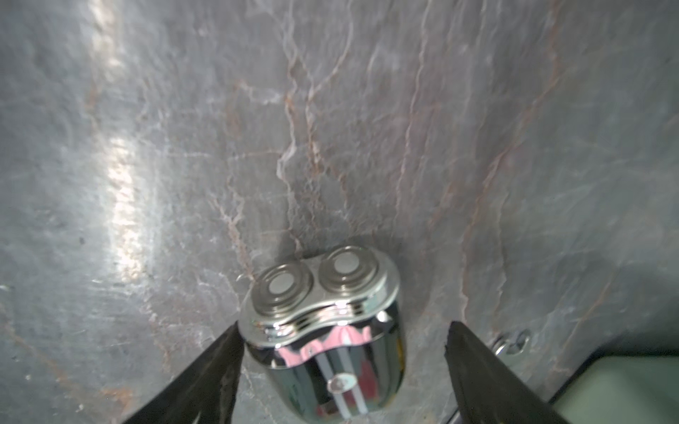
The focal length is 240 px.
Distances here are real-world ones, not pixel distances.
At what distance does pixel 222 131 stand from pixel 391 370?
97 millimetres

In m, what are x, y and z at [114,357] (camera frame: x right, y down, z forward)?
(-0.099, 0.062, 0.102)

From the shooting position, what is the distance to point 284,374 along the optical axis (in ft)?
0.257

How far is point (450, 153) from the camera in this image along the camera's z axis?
0.090 metres

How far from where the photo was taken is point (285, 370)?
0.254 ft

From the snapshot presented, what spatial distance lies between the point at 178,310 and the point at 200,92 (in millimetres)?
82

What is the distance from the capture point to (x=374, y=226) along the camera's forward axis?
0.098 m

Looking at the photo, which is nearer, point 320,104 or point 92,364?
point 320,104

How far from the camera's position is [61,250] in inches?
3.18

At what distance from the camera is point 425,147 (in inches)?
3.46

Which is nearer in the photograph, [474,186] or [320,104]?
[320,104]

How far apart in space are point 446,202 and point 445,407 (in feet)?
0.506

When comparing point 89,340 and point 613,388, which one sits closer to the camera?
point 89,340

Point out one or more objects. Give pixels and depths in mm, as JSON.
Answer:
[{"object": "chrome twin-head electric shaver", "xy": [323, 330], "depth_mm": 74}]

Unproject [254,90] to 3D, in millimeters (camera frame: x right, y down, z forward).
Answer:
(-27, -33, 71)

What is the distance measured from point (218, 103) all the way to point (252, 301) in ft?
0.198

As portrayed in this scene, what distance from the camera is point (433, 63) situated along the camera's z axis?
0.077 metres

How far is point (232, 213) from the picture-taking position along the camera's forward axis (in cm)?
8.6
